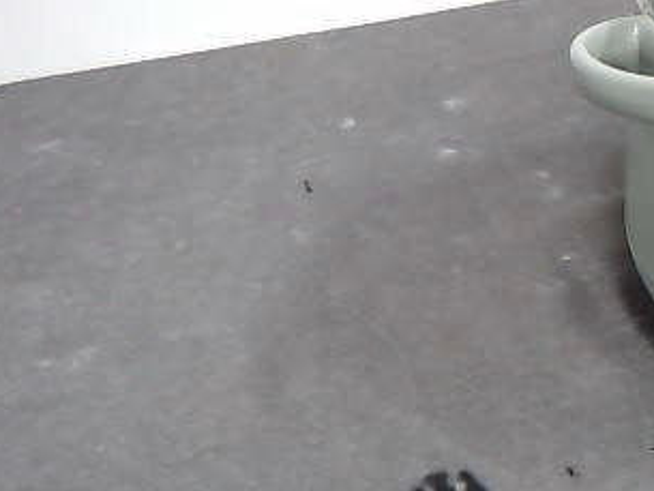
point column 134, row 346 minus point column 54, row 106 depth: -30 centimetres
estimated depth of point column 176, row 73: 73 centimetres
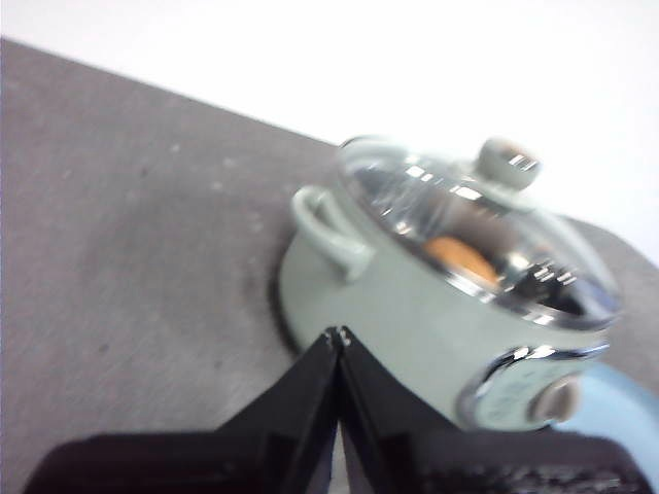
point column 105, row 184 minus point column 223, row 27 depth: -23 centimetres
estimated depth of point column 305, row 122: 81 centimetres
